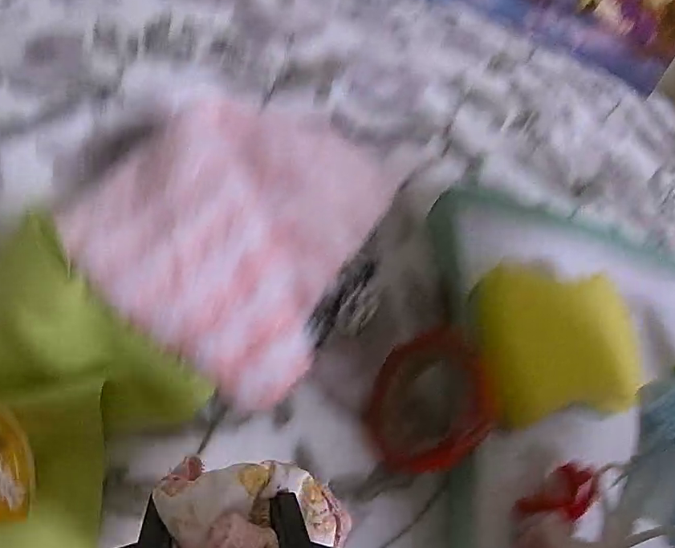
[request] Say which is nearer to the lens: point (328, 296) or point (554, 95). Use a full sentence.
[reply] Out of point (328, 296) and point (554, 95), closest to the camera is point (328, 296).
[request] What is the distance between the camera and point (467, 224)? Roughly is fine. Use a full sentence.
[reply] Point (467, 224) sits 27cm from the camera.
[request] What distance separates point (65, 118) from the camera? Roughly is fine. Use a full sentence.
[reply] The z-distance from the camera to point (65, 118) is 23cm.
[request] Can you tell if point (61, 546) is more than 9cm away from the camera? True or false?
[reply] True
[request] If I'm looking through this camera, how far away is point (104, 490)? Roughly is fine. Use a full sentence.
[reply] The picture puts point (104, 490) at a depth of 16cm.
